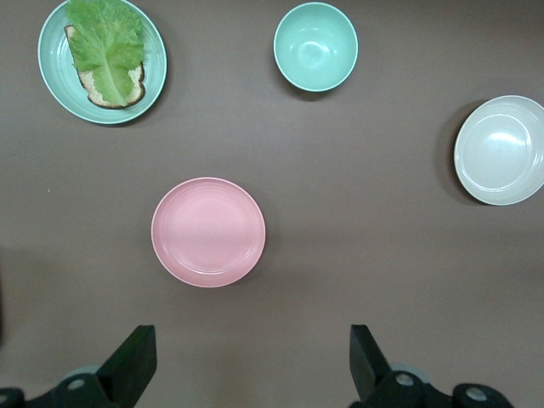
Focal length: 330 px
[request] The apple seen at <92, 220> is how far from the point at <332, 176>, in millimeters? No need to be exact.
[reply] Apple not visible
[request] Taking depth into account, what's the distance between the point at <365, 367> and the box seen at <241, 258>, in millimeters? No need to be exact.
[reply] Not in this picture
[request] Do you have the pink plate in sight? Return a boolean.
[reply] True
